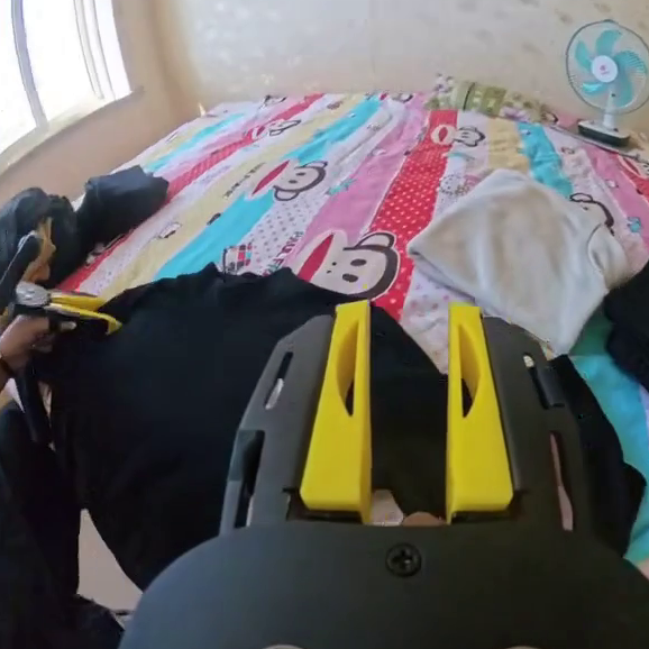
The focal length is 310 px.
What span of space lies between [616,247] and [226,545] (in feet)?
1.861

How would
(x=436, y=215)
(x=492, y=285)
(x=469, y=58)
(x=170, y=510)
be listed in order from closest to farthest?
(x=170, y=510), (x=492, y=285), (x=436, y=215), (x=469, y=58)

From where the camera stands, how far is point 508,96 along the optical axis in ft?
2.984

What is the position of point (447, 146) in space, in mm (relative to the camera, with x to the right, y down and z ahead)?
(325, -509, 759)

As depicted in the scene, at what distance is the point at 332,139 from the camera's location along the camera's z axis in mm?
875

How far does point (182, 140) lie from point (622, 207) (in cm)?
160.3

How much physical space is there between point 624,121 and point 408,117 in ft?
3.282

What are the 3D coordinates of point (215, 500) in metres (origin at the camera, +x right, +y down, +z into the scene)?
(-0.114, 0.167, 0.278)

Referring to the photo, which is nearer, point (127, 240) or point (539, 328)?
point (539, 328)

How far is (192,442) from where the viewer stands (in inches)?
12.46

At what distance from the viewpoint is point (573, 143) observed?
734 millimetres

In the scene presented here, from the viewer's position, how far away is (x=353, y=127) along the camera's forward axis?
95.6 centimetres

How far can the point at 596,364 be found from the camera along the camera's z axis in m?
0.282

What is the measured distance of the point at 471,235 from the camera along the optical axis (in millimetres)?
392

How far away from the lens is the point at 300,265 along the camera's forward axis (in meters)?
0.502

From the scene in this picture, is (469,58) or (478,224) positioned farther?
(469,58)

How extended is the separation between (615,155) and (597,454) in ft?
3.562

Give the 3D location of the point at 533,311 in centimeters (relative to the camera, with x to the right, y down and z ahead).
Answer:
(24.9, -1.5, 32.1)

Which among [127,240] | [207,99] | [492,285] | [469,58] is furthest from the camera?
[207,99]

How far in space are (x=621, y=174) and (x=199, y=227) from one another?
3.708 feet

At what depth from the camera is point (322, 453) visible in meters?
0.070

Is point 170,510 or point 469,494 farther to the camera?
point 170,510

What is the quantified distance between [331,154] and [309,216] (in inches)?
12.54
